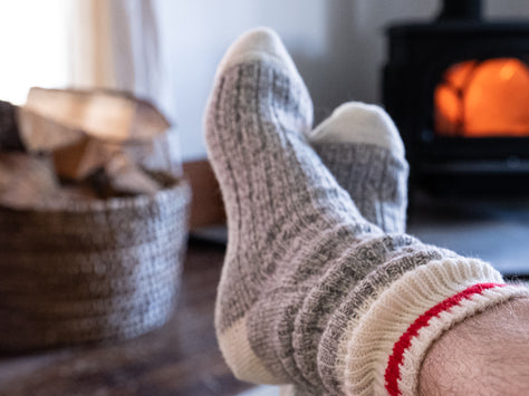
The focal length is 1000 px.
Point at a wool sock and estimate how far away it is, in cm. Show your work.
Pixel: (366, 162)
Endpoints: (339, 106), (402, 232)
Apparent span = sqrt((402 - 339)^2 + (232 - 106)^2) = 141 px
Physical span ≈ 12.5 cm
Distance from the camera = focal length * physical span / apparent span = 1000 * 12.5 / 141 = 88.7 cm
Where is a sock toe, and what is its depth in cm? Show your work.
Pixel: (359, 127)
Endpoints: (318, 125), (398, 133)
Apparent span = sqrt((398 - 318)^2 + (133 - 125)^2) = 80 px
Physical span ≈ 7.2 cm
Distance from the camera = focal length * physical span / apparent span = 1000 * 7.2 / 80 = 90.0 cm
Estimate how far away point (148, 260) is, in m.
1.176
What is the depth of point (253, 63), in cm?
87.6
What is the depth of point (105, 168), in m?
1.227
